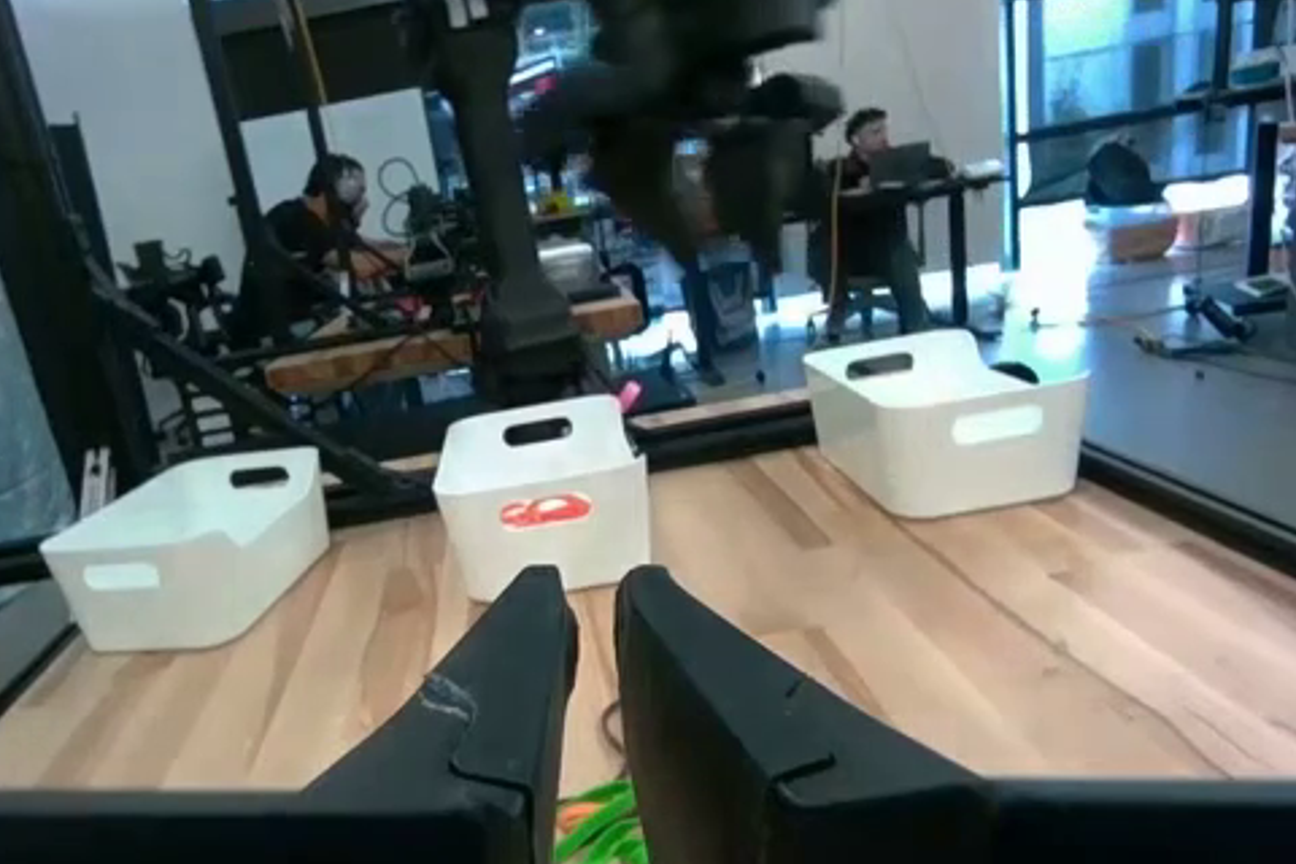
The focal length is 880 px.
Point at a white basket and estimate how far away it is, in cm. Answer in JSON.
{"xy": [179, 562], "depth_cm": 56.8}
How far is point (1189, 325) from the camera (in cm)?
326.8
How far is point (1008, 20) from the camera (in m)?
3.775
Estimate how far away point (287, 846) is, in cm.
3.5
